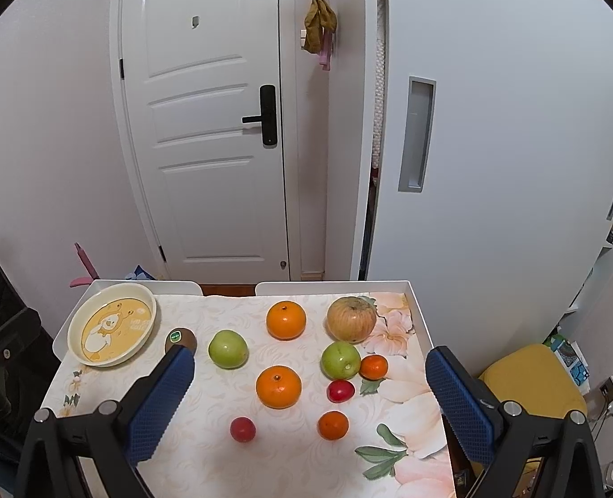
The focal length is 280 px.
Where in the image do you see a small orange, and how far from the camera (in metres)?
(373, 367), 0.326 metres

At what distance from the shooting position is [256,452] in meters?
0.254

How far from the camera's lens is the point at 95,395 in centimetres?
28.6

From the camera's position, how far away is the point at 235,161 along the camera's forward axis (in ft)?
3.871

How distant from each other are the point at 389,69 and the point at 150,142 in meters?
1.177

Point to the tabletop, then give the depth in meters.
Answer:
(263,494), 0.209 meters

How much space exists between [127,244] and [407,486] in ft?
4.761

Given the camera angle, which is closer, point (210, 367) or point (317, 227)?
point (210, 367)

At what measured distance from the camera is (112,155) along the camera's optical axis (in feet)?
3.303

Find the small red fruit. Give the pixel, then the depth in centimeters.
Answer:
[243,429], 26.0 centimeters

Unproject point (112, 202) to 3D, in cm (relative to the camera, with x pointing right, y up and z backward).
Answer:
(-91.3, 23.7, -105.0)

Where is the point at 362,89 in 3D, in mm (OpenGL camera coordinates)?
(84, 246, -365)

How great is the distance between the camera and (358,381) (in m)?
0.336

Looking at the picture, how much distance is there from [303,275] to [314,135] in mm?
777

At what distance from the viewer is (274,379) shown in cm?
29.9

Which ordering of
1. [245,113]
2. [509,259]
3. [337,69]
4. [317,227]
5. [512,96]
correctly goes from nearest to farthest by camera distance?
[512,96]
[509,259]
[337,69]
[245,113]
[317,227]

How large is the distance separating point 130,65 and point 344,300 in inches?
53.36

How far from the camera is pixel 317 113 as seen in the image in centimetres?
106.2

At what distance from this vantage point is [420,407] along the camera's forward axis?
292mm
